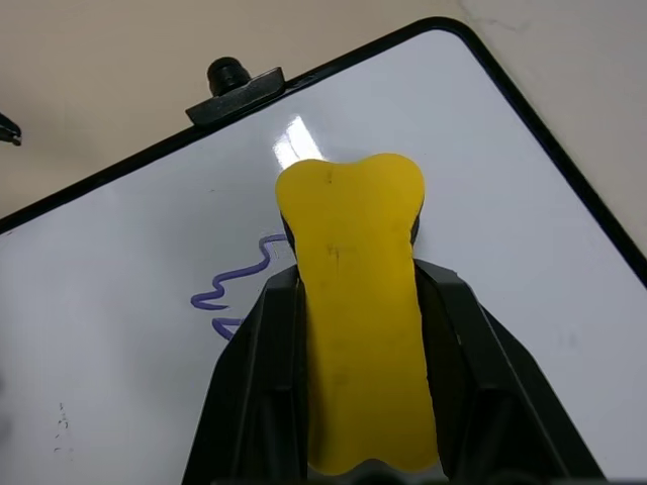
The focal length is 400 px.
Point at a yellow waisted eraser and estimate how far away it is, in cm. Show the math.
Position in the image: (349, 212)
Edges: (349, 163), (363, 460)
Apparent span = sqrt((363 - 349)^2 + (460 - 163)^2) = 297 px
True span: about 6.4 cm
Depth = focal length * true span / apparent span = 400 * 6.4 / 297 = 8.6 cm
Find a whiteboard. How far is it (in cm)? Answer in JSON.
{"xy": [108, 351], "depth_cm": 11.4}
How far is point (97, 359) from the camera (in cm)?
11.3
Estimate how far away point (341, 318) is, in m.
0.083
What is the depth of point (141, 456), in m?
0.106
